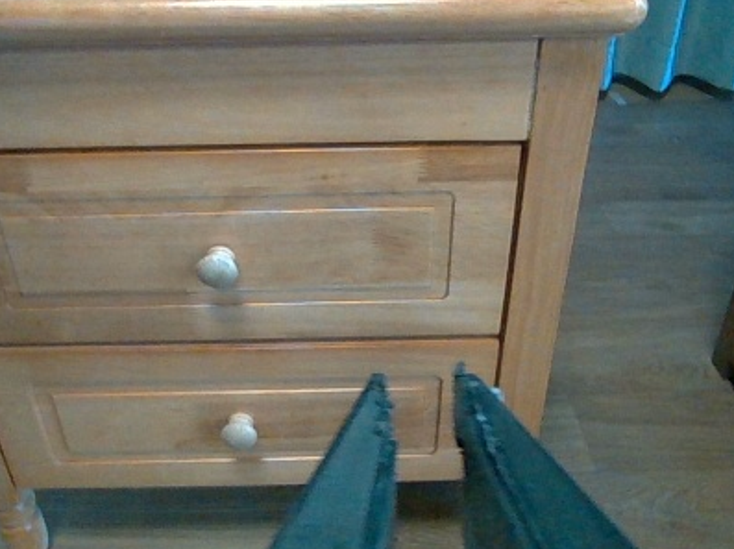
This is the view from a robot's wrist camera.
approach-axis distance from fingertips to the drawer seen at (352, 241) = 32.2 cm.
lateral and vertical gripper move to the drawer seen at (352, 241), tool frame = 0.6 cm left, then 17.0 cm down.
